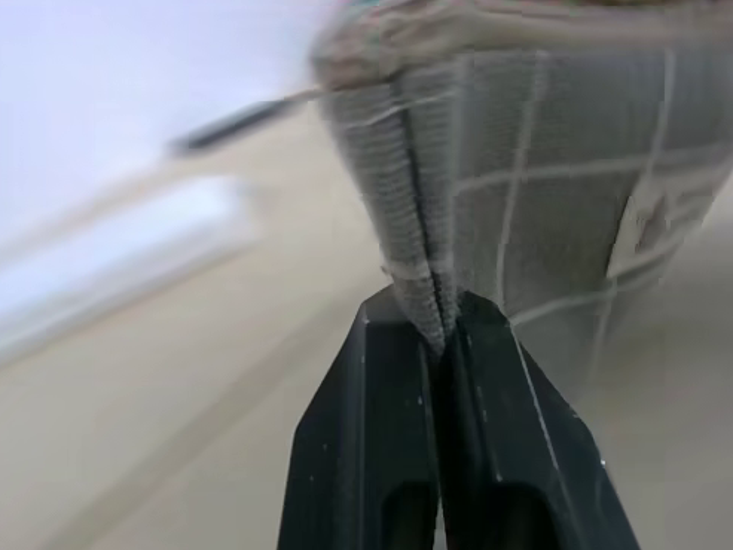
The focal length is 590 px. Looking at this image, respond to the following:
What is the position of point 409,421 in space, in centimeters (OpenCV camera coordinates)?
(0.5, 1.6, 6.3)

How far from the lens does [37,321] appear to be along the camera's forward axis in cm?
34.7

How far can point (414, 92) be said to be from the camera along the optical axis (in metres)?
0.066

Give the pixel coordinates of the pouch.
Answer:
(573, 164)

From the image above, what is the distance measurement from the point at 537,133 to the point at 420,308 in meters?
0.039

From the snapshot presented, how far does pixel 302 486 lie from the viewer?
0.061m

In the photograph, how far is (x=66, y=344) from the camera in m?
0.339

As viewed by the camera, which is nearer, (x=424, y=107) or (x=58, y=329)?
(x=424, y=107)

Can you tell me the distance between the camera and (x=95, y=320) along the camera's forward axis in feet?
1.153

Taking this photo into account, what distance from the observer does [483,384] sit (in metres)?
0.065

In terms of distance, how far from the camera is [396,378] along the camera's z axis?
0.066 metres

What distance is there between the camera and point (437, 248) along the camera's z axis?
70 millimetres

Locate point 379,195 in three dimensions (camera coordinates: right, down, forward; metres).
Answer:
(0.002, -0.009, 0.069)
